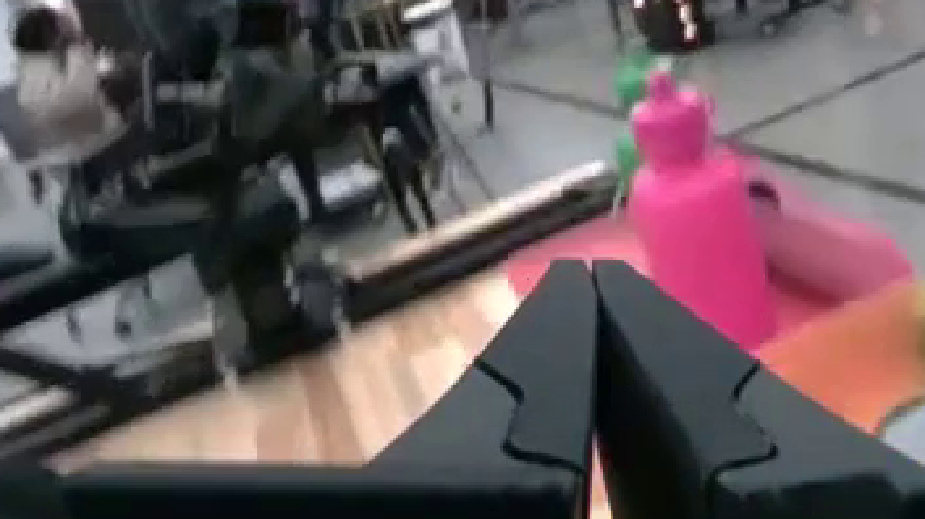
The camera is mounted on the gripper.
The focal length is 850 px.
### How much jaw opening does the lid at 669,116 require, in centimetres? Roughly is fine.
5

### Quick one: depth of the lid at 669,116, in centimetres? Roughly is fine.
51

